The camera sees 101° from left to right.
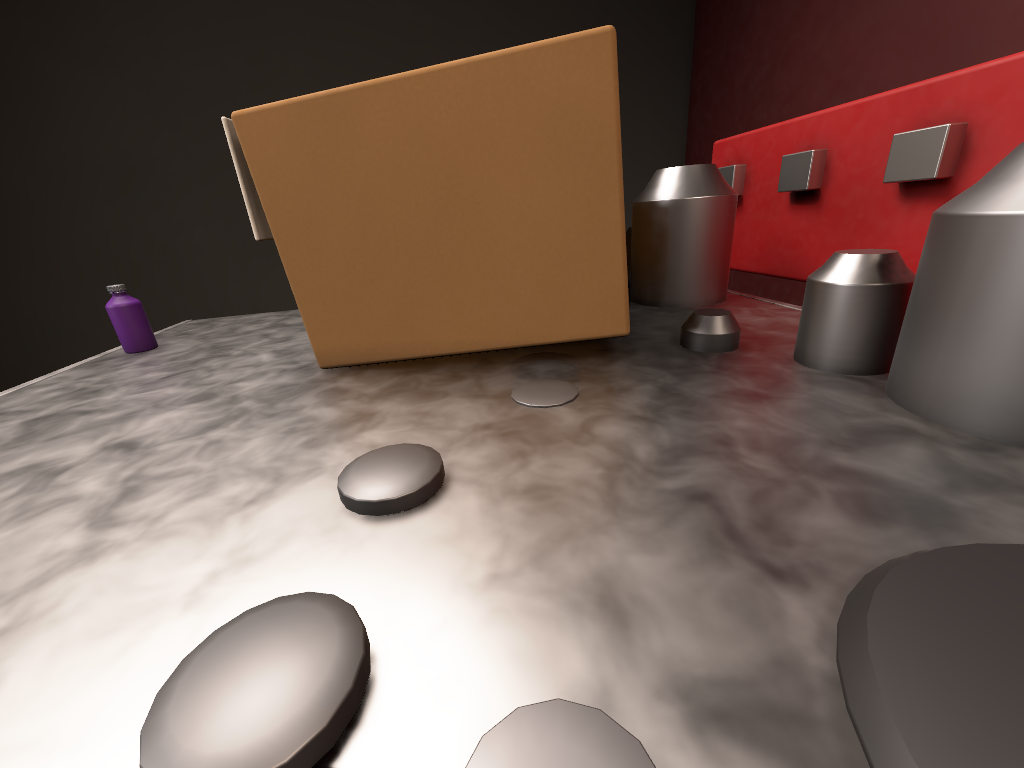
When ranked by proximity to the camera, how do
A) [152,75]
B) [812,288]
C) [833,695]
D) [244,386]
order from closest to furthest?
[833,695]
[812,288]
[244,386]
[152,75]

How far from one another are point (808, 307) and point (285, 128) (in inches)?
26.01

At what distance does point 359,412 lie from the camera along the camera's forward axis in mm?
486

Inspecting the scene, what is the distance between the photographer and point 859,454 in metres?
0.337

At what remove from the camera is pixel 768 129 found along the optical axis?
0.930 meters

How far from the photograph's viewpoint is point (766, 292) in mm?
1850

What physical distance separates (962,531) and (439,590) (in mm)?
315

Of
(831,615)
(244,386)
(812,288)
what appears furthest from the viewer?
(244,386)

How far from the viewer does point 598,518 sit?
290mm

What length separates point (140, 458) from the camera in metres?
0.421

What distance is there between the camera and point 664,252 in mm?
828

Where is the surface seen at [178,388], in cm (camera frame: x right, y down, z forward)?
(-48.4, 0.7, 61.4)

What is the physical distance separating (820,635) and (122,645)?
0.355 m

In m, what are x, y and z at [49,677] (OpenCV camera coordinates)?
(-0.231, 0.146, 0.211)

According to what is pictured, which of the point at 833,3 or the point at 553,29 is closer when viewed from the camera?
the point at 833,3

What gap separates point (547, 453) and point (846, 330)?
0.372 meters

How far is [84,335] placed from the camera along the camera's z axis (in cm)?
216.7

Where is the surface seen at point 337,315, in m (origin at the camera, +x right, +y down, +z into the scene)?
(-0.247, -0.097, 0.599)

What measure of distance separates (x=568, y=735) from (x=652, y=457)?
224mm

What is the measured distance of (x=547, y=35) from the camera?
202.3 centimetres

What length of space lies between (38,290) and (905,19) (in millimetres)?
3578

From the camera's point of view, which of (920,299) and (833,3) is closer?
(920,299)

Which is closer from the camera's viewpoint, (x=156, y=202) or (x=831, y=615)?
(x=831, y=615)
